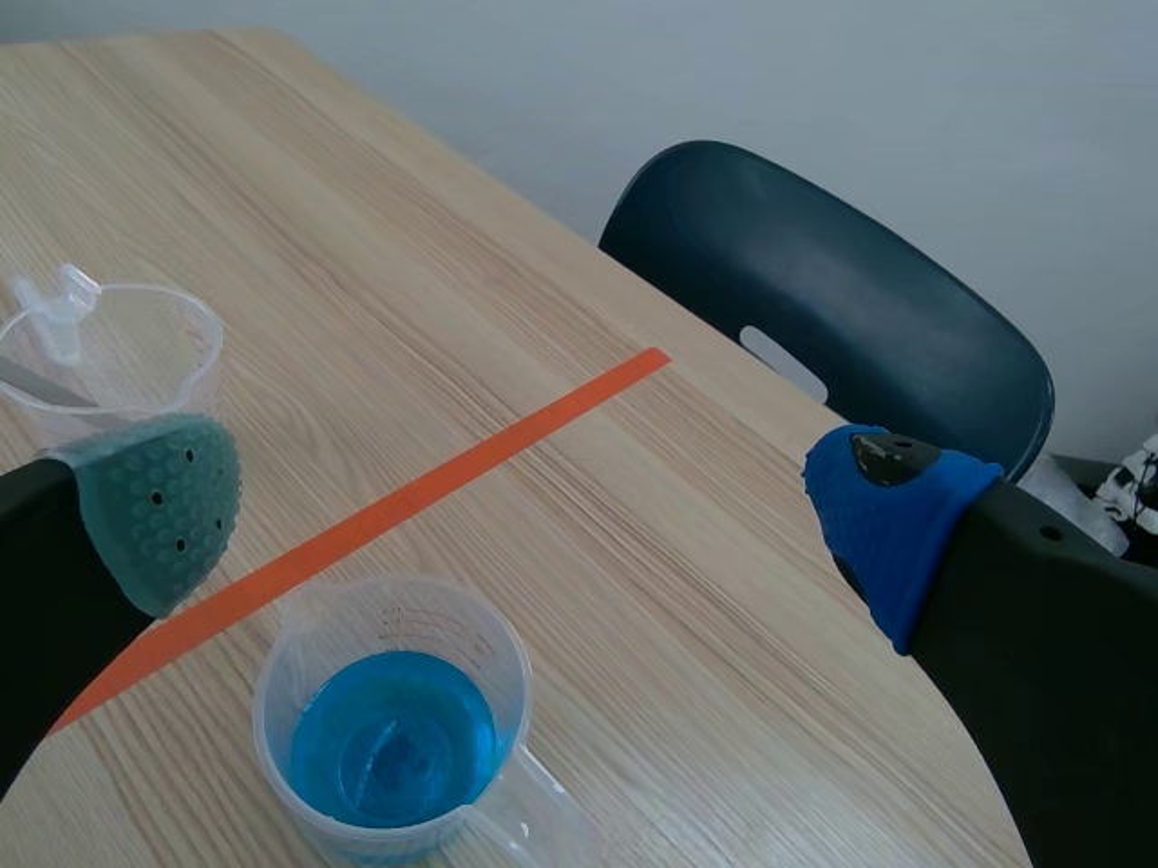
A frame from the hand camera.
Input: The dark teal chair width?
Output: 13.4 centimetres
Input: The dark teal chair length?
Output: 42.0 centimetres
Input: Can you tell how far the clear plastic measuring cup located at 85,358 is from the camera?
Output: 36.2 centimetres
